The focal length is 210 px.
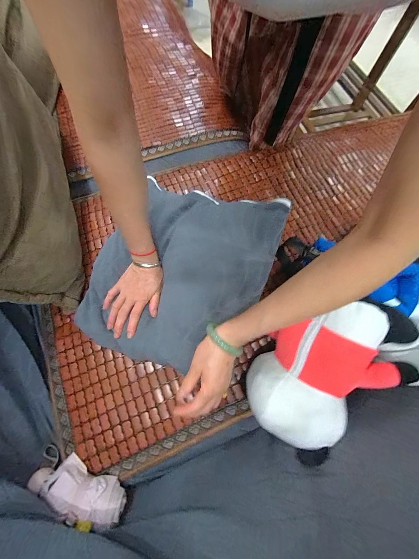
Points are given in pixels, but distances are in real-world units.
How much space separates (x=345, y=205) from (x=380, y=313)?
0.379 meters

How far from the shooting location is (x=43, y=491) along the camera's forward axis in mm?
354

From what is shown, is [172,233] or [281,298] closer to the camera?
[281,298]

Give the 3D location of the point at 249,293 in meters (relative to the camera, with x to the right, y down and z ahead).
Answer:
(0.073, 0.026, 0.381)

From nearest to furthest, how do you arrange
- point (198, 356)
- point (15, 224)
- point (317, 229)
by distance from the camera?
point (198, 356), point (15, 224), point (317, 229)

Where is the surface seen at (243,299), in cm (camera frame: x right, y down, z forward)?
(6.0, 3.6, 37.7)

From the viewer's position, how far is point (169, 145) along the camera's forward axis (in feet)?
2.168

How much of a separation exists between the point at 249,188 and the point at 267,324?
448 millimetres

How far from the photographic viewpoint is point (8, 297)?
36.1 centimetres

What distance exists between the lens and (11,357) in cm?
43.2

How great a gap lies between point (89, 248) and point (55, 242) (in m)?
0.112

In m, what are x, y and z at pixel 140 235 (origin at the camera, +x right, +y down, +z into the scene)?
(-0.124, -0.079, 0.379)

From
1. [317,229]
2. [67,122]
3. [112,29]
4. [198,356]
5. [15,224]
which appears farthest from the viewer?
[67,122]

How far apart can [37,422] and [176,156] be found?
0.754m

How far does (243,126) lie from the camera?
81.5 centimetres

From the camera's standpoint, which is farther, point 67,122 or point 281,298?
point 67,122

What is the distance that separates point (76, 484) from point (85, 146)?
0.534 meters

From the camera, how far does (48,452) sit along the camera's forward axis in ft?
1.320

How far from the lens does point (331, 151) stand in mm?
643

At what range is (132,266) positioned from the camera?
17.65 inches

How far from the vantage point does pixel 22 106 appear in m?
0.438

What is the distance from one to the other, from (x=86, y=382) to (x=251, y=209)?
1.609 ft
